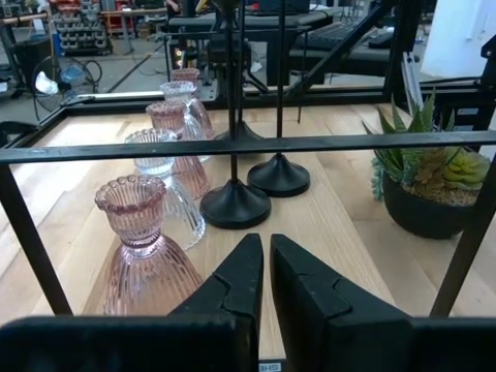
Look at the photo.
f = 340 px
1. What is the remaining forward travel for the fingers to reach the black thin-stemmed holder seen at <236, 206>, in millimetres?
247
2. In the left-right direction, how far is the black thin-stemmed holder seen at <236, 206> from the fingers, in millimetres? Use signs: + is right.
-10
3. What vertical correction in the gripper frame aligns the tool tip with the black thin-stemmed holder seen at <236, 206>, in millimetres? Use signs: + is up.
-90
